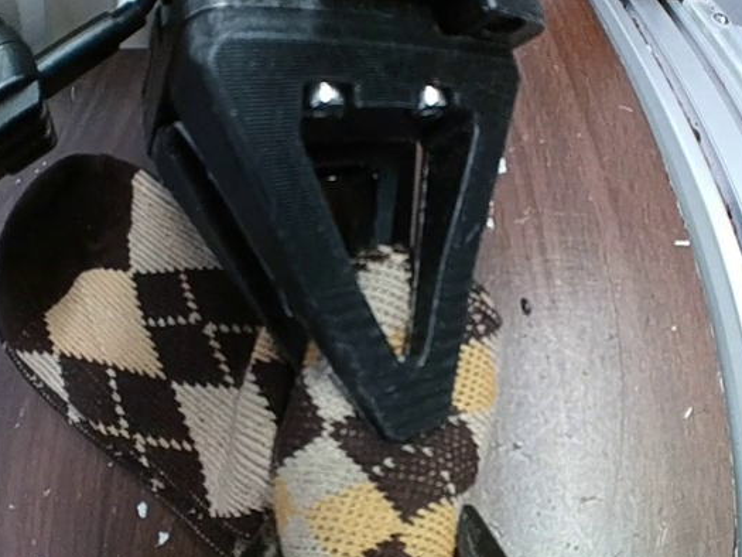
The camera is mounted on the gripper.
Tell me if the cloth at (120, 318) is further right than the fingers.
No
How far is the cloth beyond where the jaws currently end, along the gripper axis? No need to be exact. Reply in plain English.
Around 4 cm to go.
